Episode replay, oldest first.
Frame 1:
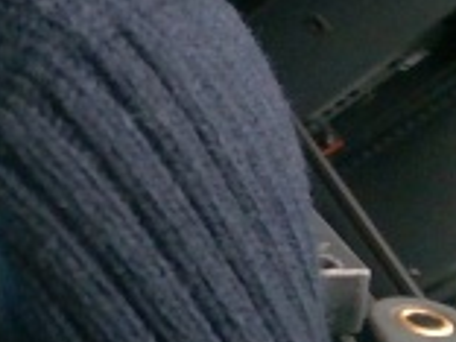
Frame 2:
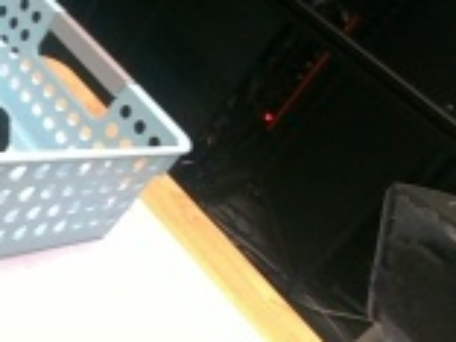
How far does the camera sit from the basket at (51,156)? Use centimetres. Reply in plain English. 27.6 centimeters.
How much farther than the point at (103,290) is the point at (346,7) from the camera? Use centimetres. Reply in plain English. Roughly 161.9 centimeters.
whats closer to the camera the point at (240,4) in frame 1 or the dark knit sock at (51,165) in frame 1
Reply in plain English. The dark knit sock at (51,165) in frame 1, I think.
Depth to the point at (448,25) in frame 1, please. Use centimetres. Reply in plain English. It's about 149.5 centimeters away.
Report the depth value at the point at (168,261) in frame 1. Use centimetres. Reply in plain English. Around 6.2 centimeters.
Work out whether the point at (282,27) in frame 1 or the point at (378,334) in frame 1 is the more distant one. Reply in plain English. the point at (282,27) in frame 1
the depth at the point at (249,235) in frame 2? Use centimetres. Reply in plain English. The point at (249,235) in frame 2 sits about 194.6 centimeters away.
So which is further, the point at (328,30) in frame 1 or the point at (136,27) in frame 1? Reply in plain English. I think the point at (328,30) in frame 1.
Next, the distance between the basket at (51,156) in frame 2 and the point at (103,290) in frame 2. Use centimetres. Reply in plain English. About 11.5 centimeters.
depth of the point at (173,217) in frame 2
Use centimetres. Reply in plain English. Estimated at 50.0 centimeters.
